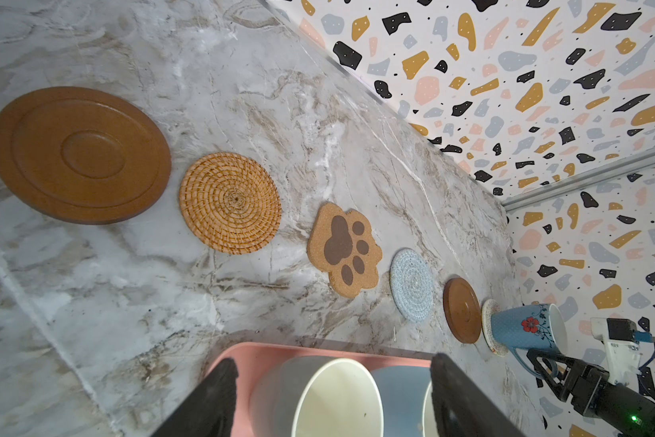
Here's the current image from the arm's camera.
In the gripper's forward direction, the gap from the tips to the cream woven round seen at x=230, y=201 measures 20.1 centimeters.
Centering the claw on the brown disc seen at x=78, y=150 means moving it 20.2 centimeters to the left and 3.8 centimeters up.
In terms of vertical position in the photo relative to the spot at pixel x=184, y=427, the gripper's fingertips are further up.
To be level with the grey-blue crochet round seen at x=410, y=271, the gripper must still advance 29.0 centimeters.
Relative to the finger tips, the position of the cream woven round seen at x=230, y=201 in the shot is higher.
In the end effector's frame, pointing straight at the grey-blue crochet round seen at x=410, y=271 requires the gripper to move down.
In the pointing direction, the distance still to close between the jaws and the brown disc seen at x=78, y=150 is 15.9 centimeters.
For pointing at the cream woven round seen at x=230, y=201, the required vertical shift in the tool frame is down.
